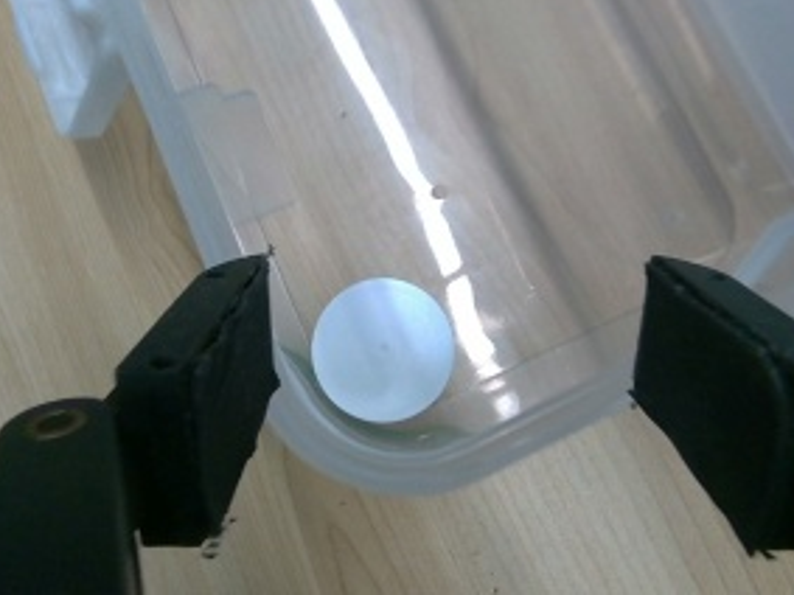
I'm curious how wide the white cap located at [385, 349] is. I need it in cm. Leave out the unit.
5.1
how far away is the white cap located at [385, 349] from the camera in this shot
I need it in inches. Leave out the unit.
8.6
